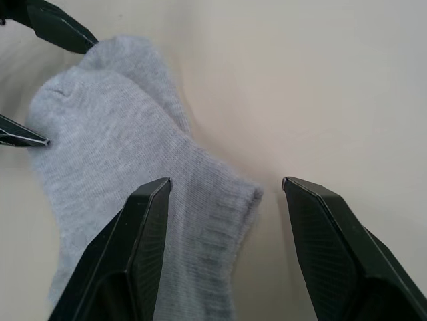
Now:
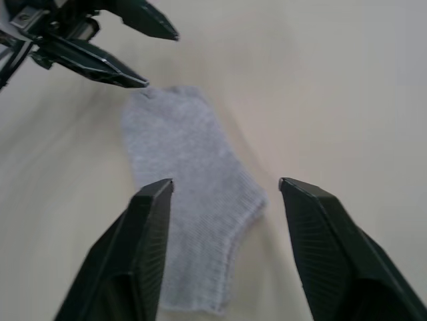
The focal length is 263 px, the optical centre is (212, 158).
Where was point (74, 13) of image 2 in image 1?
out of view
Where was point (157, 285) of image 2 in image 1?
on the gripper
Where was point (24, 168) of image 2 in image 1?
out of view
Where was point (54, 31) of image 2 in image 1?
out of view
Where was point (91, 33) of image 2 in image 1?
out of view
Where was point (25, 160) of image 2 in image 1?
out of view
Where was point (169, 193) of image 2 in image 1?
on the gripper
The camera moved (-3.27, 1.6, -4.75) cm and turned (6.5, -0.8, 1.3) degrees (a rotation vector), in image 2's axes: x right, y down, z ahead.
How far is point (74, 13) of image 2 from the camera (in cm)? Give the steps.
In image 1: out of view, so can't triangulate
Depth by eye ~ 18.0 cm
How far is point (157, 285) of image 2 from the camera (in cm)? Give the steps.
In image 1: it moves with the camera, so can't triangulate
Depth by eye ~ 7.5 cm
